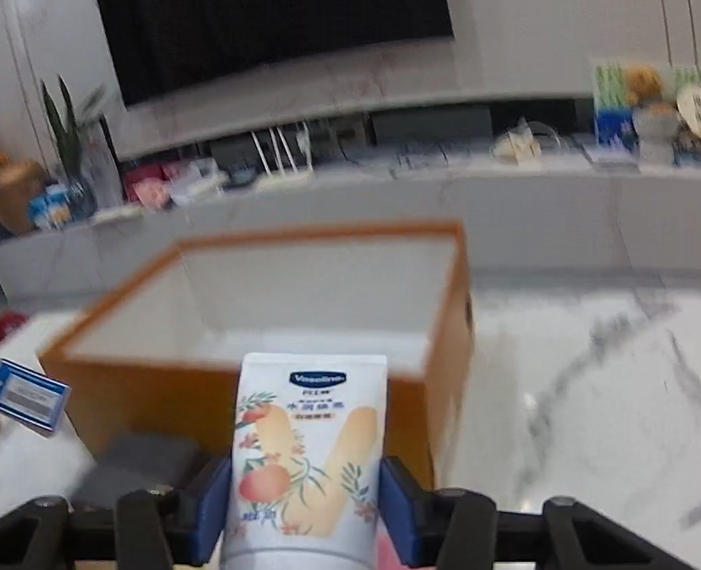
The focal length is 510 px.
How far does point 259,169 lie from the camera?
185.0cm

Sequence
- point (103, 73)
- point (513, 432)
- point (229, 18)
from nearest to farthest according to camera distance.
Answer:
point (513, 432) < point (229, 18) < point (103, 73)

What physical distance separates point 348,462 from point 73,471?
410 millimetres

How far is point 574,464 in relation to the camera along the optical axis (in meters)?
0.32

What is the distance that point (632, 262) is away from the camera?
1.43 metres

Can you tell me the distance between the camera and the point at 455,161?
1549 mm

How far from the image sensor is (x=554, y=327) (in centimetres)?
47.9

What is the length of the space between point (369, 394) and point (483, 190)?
141.1cm

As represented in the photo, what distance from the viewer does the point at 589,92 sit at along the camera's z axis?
1481 millimetres

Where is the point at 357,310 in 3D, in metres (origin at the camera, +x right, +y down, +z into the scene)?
(0.007, 0.025, 0.517)

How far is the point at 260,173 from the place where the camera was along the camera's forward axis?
1849 mm

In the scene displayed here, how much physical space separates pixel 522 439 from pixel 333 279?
24.3 cm

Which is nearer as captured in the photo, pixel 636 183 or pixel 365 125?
pixel 636 183

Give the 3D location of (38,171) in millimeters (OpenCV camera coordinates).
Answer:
(-1417, -581, 2059)

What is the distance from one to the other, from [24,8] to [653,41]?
2.43 m

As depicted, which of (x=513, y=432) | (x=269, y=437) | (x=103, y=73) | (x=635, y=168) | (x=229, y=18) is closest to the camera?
(x=269, y=437)

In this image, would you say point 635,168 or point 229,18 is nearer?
point 635,168

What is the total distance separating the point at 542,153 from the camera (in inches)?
58.62

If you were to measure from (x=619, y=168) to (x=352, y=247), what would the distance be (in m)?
1.19

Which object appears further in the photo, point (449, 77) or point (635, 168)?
point (449, 77)

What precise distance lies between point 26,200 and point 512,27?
211.4 cm

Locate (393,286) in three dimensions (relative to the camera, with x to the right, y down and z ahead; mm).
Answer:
(41, 1, 498)

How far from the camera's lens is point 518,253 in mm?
1511
